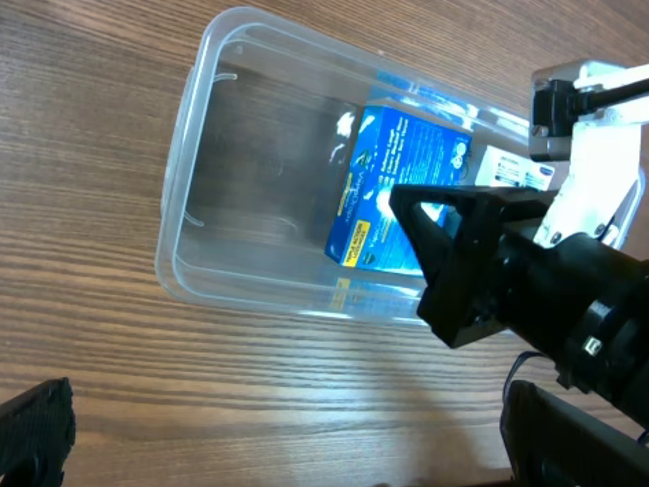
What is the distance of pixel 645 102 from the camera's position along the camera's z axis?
18.6 centimetres

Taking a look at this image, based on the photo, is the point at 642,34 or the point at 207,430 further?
the point at 642,34

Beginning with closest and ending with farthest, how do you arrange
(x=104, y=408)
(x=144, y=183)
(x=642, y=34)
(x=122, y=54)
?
(x=122, y=54), (x=144, y=183), (x=104, y=408), (x=642, y=34)

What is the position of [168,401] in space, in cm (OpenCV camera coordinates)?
(-11.7, 11.7, 32.2)

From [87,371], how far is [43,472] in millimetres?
240

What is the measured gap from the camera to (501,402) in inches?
19.29

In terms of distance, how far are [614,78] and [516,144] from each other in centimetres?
21.2

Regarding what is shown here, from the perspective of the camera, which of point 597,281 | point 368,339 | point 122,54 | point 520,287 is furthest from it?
point 368,339

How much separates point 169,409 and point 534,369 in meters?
0.38

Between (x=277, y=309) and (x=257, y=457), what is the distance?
0.14 meters

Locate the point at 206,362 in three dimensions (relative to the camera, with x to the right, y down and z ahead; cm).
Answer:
(-8.9, 8.9, 32.7)

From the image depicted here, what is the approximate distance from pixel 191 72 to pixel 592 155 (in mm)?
215

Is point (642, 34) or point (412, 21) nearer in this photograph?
point (412, 21)

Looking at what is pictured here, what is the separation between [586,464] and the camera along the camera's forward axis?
2.85 inches

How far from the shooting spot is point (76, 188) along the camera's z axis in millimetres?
256

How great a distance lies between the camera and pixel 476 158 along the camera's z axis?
0.33m

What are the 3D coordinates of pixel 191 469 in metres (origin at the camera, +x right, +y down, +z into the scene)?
(-0.107, 0.182, 0.349)

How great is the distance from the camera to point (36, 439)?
0.254 feet

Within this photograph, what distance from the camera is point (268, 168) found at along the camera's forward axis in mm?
304

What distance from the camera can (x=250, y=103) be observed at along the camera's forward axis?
0.29 meters

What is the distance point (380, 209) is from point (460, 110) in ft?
0.37

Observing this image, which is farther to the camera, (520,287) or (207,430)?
(207,430)

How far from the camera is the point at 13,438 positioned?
0.233 ft
